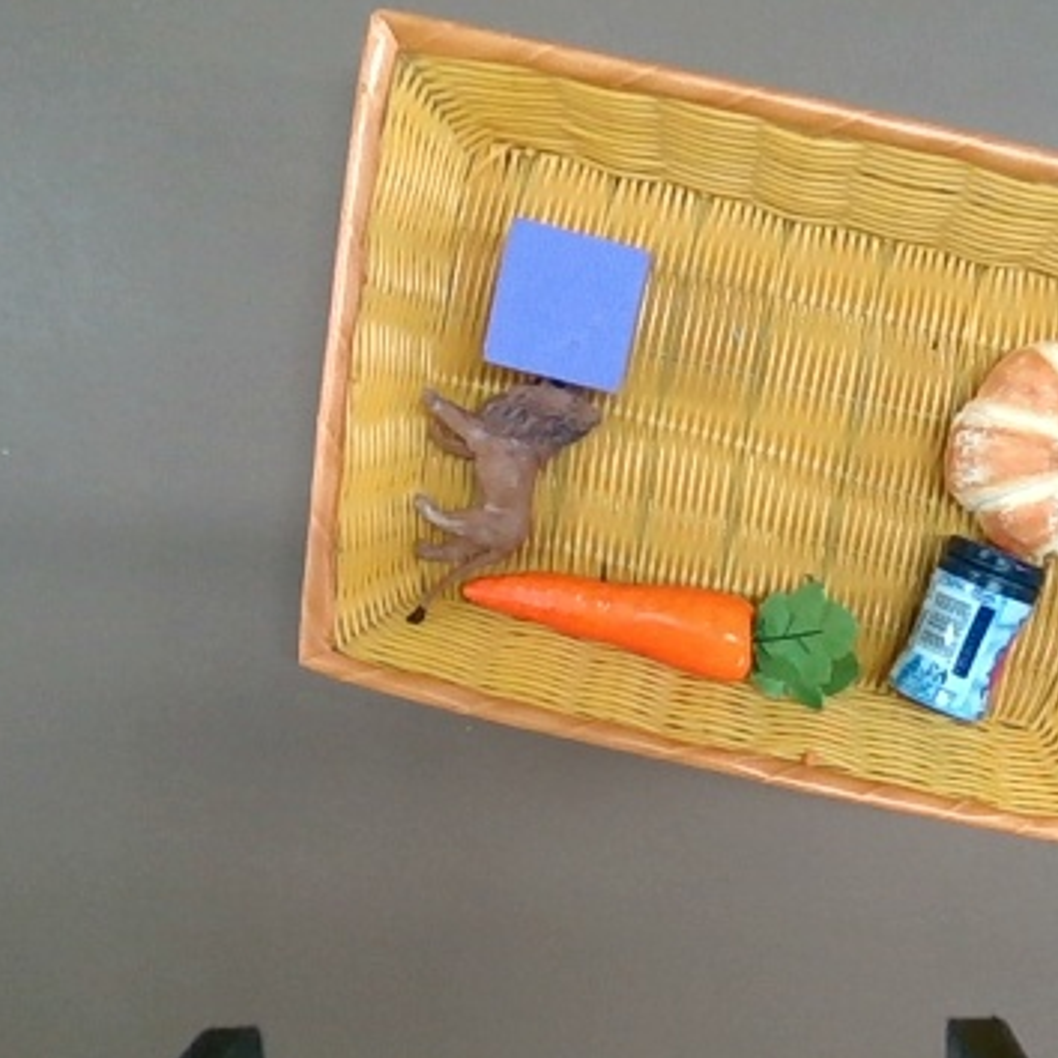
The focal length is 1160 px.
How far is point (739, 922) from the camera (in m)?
0.597
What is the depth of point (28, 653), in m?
0.587
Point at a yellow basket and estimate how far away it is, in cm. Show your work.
Position in the image: (850, 261)
Endpoints: (696, 762), (839, 105)
Span in the image = √((839 - 696)² + (762 - 105)²) = 672 px
Real span ≈ 28.3 cm
Depth = focal length · real span / span in the image = 1160 · 28.3 / 672 = 48.9 cm
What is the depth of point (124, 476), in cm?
57.0
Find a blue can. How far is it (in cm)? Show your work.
Position in the image: (984, 590)
Endpoints: (932, 709), (1000, 549)
Span in the image = √((1000 - 932)² + (709 - 549)²) = 174 px
Real span ≈ 7.9 cm
Depth = focal length · real span / span in the image = 1160 · 7.9 / 174 = 52.7 cm
